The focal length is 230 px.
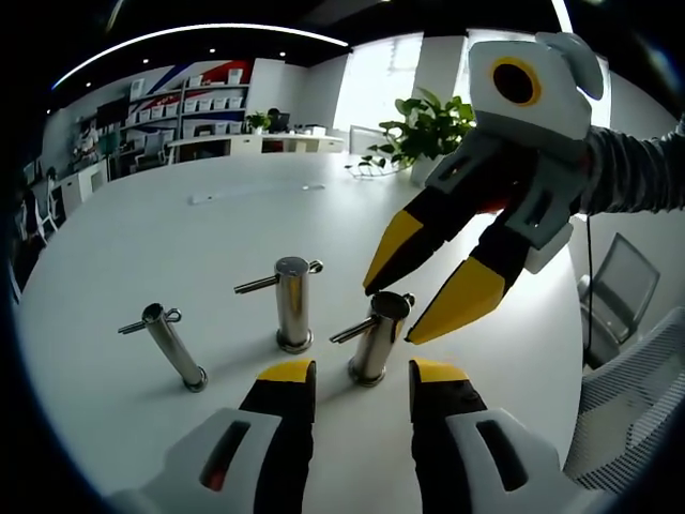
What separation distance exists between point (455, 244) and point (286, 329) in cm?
31.4

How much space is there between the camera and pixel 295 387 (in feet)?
0.259

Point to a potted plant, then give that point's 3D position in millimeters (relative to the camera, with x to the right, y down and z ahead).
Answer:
(428, 129), at (233, -432, 623)

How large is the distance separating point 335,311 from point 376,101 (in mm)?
3973

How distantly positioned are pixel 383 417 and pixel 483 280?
0.101 metres

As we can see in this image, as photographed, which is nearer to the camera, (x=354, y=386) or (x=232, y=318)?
(x=354, y=386)

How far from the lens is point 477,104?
0.323 ft

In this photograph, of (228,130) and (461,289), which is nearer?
(461,289)

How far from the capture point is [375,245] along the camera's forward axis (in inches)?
11.82

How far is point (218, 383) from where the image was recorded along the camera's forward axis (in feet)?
0.363

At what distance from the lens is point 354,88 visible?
10.862 ft

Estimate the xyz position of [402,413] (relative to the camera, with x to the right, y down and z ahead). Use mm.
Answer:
(29, 97, 119)

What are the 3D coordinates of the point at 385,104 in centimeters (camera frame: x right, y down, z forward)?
(45.9, -250.4, 296.7)

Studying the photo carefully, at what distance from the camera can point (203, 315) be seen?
0.151 meters

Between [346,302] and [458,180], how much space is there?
137 millimetres

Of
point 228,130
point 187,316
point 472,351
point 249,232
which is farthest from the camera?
point 228,130

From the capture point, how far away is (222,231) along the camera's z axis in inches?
10.37

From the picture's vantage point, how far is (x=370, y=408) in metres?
0.121
